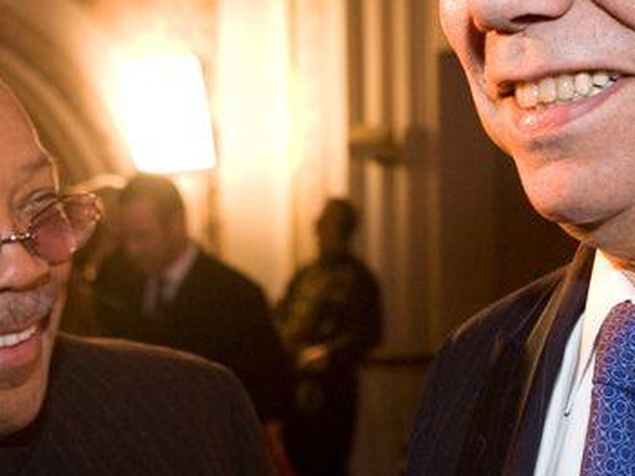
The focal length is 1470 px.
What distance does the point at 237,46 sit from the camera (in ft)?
25.9

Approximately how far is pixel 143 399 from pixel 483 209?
15.9ft

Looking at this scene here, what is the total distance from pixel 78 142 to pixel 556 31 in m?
6.54

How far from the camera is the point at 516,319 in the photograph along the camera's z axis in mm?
1511

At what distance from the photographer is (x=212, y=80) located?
7816 mm

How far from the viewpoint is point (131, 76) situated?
7024 millimetres

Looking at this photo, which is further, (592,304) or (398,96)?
(398,96)

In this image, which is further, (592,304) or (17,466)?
(17,466)

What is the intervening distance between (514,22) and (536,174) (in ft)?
0.41

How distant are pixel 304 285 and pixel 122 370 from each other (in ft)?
15.8

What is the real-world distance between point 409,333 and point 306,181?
3.40ft

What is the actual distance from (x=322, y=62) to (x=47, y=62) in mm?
1389

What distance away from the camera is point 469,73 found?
51.2 inches

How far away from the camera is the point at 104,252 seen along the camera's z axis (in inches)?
237

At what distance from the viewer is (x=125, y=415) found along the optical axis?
190 centimetres

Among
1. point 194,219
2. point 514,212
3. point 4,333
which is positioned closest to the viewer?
point 4,333

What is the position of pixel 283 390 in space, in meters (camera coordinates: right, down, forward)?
(-0.12, 0.54, 5.30)

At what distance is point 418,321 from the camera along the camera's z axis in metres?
7.05

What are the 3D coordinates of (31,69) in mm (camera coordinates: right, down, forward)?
(-1430, -846, 7411)

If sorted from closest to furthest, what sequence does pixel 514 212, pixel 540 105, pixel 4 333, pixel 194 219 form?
pixel 540 105
pixel 4 333
pixel 514 212
pixel 194 219

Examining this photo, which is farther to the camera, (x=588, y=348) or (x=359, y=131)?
(x=359, y=131)

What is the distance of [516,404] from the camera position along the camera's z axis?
1394 millimetres

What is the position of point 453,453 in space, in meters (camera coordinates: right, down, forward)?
(0.14, 0.21, 1.47)
